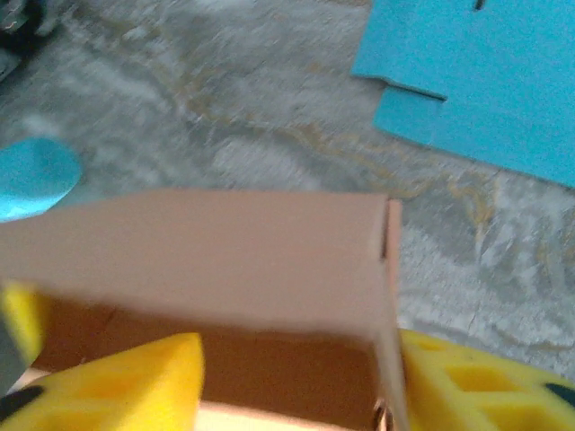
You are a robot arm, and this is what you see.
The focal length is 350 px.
What's the distance from my viewpoint to pixel <88, 196>? -> about 241 millimetres
Depth of pixel <498, 73> from the viewer? -> about 178 millimetres
the depth at pixel <515, 249>? -> about 190 millimetres
What's the camera's distance to pixel <121, 385>? -> about 72 millimetres
please estimate depth for pixel <523, 202> -> about 189 millimetres
If you stretched a string from pixel <9, 320> straight to pixel <121, 385>, how long would it be? -> about 70 millimetres
Depth estimate for pixel <9, 320>, please. -> about 113 millimetres
Depth of pixel <404, 232> from the viewer? -> about 202 millimetres
